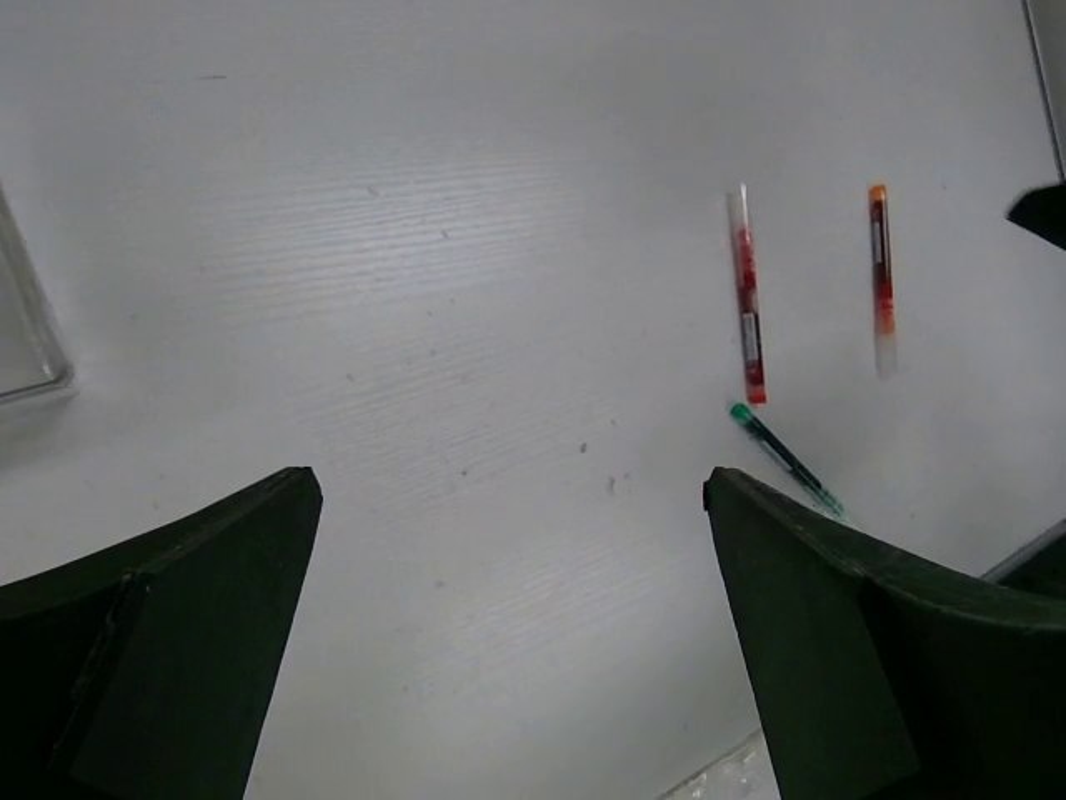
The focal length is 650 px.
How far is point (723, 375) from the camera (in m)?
0.409
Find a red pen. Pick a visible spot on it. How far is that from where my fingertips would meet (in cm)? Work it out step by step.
Where the fingertips would meet: at (512, 480), depth ≈ 14.9 cm
Red pen: at (738, 200), depth ≈ 42.4 cm
Forward = object depth - fingertip depth = 42.4 - 14.9 = 27.5 cm
Right of the fingertips ≈ 13.7 cm
Down from the fingertips ≈ -15.2 cm
Total distance = sqrt(forward^2 + right^2 + down^2) = sqrt(27.5^2 + 13.7^2 + (-15.2)^2) = 34.3 cm
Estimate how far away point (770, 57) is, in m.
0.446
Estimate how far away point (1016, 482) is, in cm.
54.4
